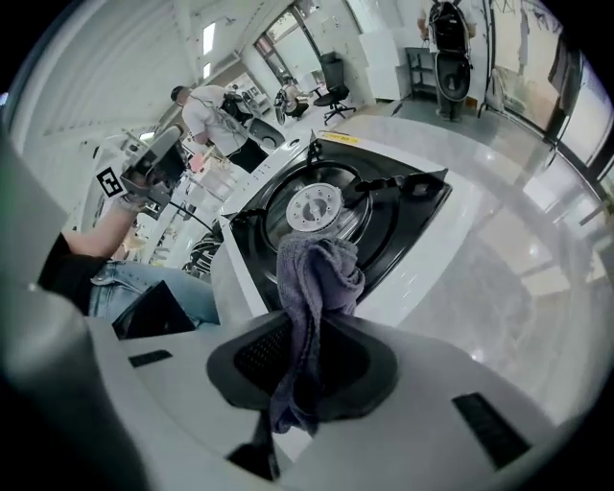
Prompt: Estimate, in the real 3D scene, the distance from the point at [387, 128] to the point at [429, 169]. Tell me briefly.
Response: Roughly 25.6 centimeters.

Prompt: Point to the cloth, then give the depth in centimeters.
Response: [316, 272], 8.2 centimeters

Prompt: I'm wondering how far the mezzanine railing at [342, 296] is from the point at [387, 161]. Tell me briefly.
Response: I don't see any mezzanine railing in this image.

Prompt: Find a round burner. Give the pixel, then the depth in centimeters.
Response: [314, 207], 17.2 centimeters

